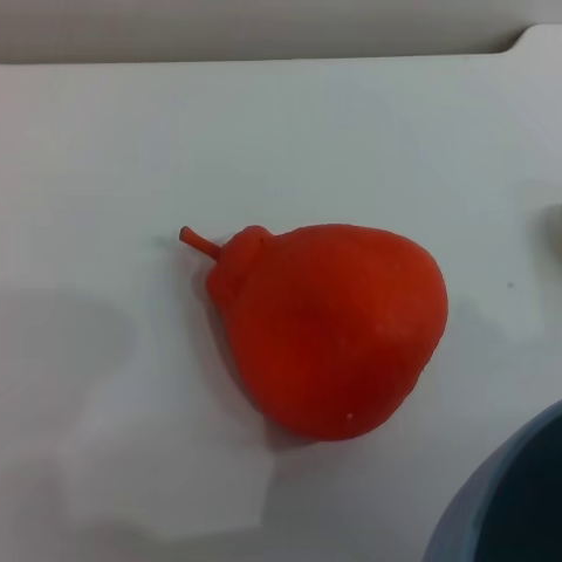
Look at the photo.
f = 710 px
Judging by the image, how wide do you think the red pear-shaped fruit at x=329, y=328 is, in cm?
roughly 8 cm
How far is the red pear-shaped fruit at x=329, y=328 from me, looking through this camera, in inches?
roughly 9 in
